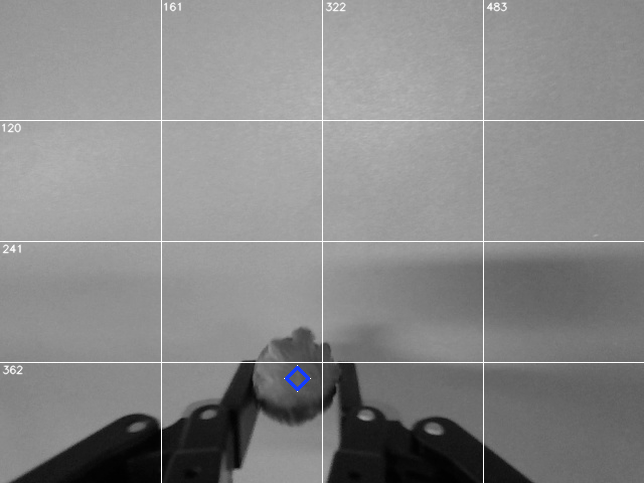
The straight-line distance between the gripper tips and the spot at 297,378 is 3.1cm.
